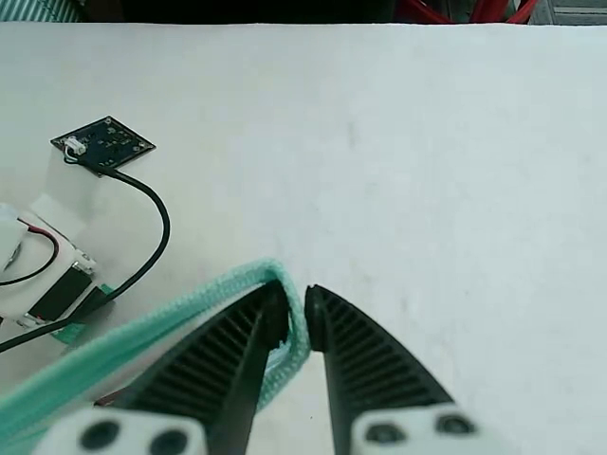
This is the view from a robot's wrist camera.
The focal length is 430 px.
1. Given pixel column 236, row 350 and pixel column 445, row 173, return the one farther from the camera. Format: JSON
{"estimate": "pixel column 445, row 173"}
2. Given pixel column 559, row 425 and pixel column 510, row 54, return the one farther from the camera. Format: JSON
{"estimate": "pixel column 510, row 54"}
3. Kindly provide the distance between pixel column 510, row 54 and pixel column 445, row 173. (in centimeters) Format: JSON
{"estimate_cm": 12.9}
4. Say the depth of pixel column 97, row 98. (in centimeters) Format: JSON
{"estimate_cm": 37.1}
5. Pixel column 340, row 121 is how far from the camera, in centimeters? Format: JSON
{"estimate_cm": 35.6}
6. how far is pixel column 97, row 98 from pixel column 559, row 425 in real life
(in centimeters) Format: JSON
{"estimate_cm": 43.5}
